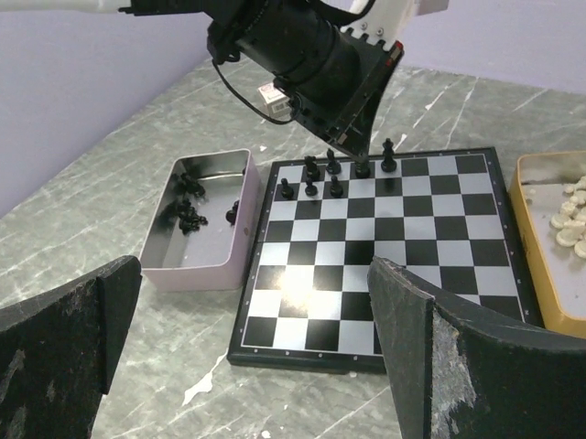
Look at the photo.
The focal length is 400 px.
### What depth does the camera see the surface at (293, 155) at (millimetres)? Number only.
587

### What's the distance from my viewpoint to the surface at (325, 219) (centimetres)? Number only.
47.6

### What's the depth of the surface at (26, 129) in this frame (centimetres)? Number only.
64.4

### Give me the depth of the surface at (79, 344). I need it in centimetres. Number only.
10.0

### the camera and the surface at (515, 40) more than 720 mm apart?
No

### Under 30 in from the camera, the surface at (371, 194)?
Yes

